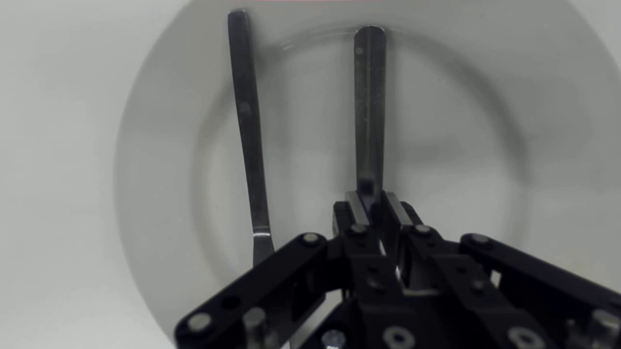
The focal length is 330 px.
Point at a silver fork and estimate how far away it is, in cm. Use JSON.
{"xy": [370, 106], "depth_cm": 16.6}
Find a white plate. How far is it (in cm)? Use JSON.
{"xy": [160, 194], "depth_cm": 18.8}
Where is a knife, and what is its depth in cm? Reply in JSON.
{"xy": [250, 121], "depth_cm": 17.0}
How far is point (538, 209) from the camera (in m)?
0.159
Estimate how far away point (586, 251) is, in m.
0.151
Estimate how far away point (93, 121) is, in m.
0.215
